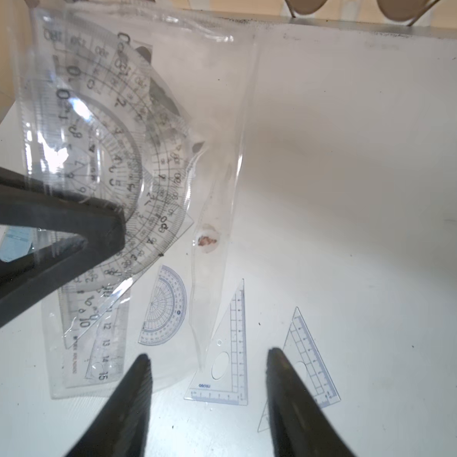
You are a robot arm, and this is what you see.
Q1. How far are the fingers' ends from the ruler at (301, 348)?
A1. Approximately 206 millimeters.

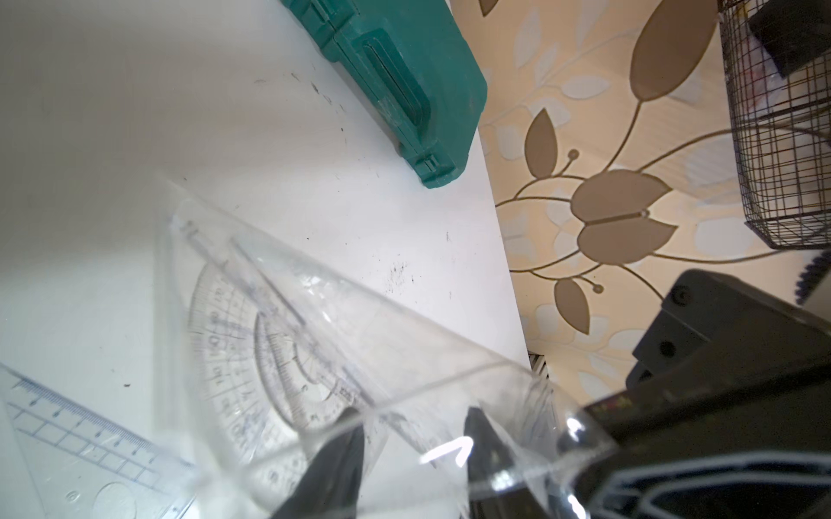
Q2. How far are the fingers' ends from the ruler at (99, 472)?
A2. Approximately 180 millimeters.

